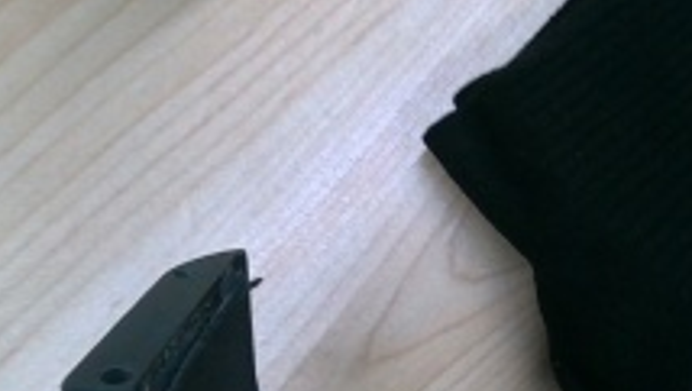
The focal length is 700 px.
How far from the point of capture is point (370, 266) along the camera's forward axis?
161 mm

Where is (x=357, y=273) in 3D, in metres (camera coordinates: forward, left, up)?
(0.161, -0.003, -0.018)

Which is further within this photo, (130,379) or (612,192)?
(612,192)

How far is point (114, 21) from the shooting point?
7.00 inches

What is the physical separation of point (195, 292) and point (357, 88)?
93 mm

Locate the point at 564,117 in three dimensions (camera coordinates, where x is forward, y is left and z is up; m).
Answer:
(0.147, -0.046, 0.016)

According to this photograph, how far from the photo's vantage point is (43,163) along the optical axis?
0.170 m

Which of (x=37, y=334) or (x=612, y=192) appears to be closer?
(x=612, y=192)

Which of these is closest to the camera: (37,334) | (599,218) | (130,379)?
(130,379)

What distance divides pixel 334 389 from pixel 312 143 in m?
0.057

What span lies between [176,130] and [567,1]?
0.100m

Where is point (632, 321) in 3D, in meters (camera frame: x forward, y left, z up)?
(0.131, -0.056, -0.025)

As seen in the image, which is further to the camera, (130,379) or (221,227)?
(221,227)

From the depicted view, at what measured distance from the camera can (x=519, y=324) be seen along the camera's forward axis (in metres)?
0.156

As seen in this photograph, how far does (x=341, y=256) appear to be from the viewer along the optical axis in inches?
6.38

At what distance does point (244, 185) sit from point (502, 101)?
0.204ft

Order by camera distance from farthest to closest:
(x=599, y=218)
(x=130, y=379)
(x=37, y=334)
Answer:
(x=37, y=334), (x=599, y=218), (x=130, y=379)

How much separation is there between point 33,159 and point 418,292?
0.095m

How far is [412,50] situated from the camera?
0.173m

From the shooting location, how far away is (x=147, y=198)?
16.8cm

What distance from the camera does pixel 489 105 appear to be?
15.0 cm

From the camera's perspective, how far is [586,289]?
0.139 m

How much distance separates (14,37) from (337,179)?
8.5 cm
